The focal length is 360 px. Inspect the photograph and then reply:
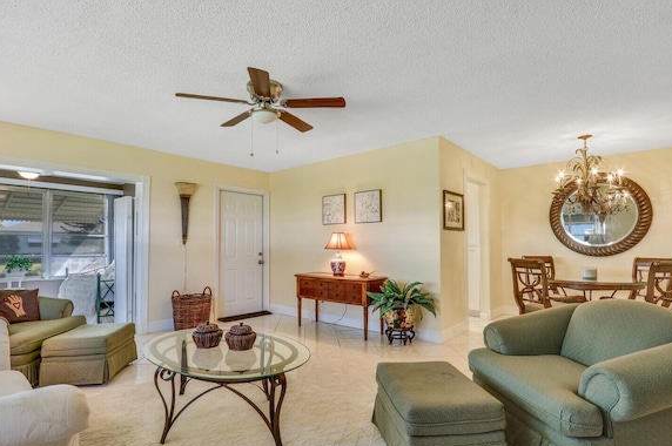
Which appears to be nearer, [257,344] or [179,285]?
[257,344]

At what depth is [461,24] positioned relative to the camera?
2.05 m

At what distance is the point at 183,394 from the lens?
8.51 feet

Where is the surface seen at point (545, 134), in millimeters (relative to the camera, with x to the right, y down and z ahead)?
(2305, -972, 4012)

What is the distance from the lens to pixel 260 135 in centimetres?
405

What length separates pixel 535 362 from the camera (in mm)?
2084

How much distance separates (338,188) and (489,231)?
7.81 ft

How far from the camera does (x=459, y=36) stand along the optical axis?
217cm

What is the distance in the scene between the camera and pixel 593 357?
6.79 ft

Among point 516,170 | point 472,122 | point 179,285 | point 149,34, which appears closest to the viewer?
point 149,34

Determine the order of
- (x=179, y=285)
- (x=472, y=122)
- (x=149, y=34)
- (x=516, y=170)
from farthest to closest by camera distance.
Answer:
(x=516, y=170)
(x=179, y=285)
(x=472, y=122)
(x=149, y=34)

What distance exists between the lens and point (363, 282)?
4.17 meters

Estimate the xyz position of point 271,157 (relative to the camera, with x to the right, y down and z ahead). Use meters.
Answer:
(-0.90, -0.91, 5.06)

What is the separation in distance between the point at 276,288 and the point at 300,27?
439 cm

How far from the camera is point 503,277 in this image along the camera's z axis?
225 inches

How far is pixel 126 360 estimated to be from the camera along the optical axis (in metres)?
3.18

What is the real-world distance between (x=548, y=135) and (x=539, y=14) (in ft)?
7.98

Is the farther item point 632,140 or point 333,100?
point 632,140

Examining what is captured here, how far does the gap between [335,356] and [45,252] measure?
511 centimetres

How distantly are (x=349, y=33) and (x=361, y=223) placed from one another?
9.67ft

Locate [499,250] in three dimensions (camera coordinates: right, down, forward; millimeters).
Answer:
(2597, 443, 5735)

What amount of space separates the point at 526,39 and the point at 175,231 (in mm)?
4368

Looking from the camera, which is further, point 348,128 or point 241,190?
point 241,190
